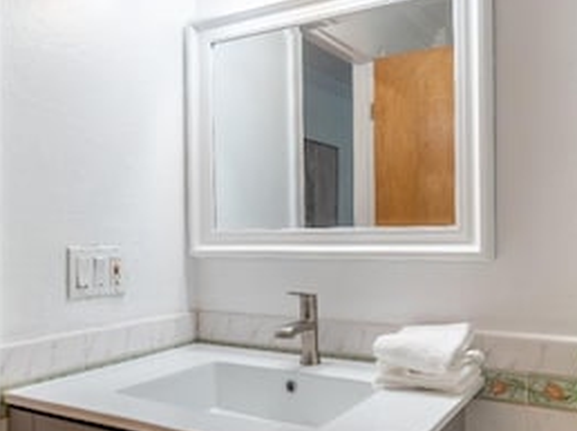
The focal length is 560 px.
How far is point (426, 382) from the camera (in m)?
1.110
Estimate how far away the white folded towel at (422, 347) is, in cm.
109.6
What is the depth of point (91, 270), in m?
1.310
